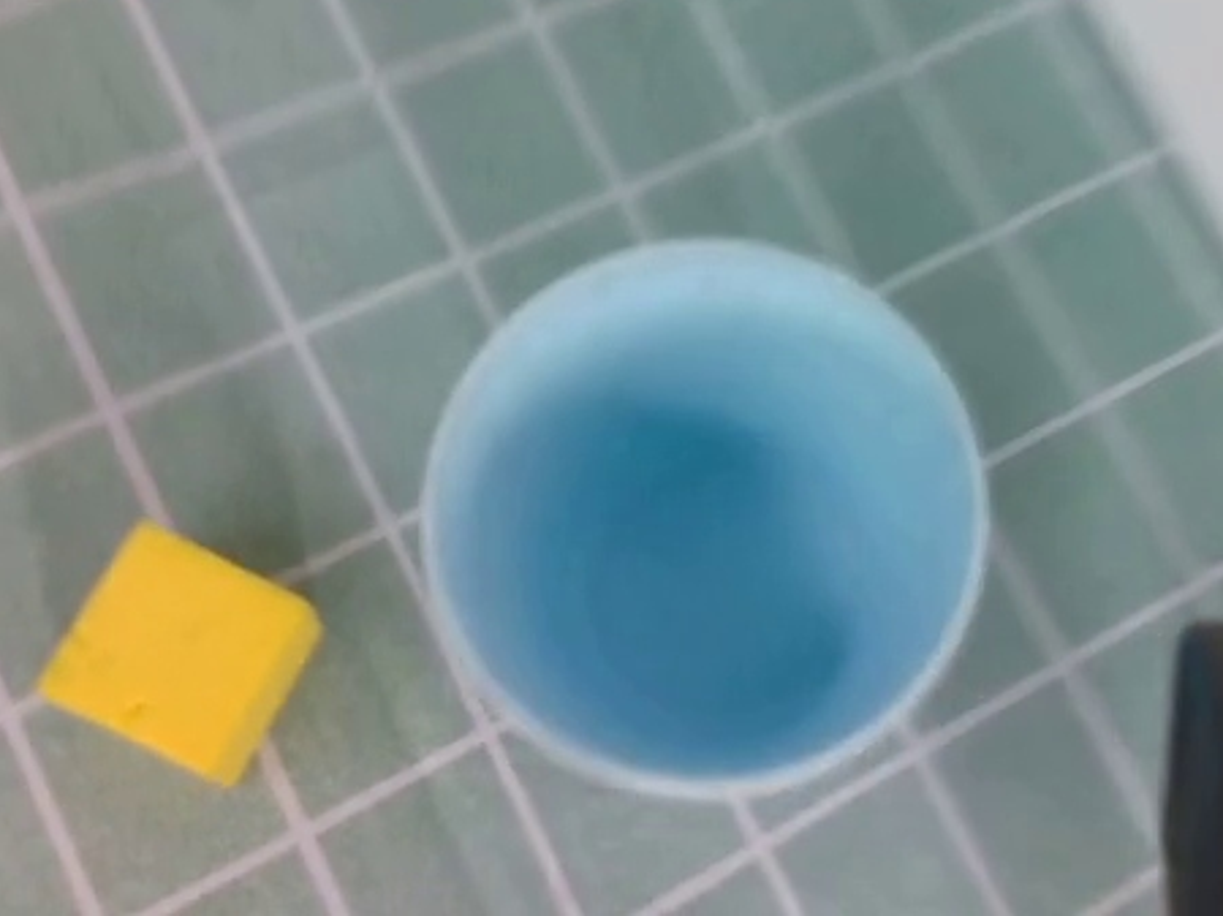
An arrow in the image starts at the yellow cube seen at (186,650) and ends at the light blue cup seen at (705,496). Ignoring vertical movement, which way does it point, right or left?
right
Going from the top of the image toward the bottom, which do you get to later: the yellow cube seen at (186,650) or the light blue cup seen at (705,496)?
the yellow cube
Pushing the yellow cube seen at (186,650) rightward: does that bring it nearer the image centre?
yes
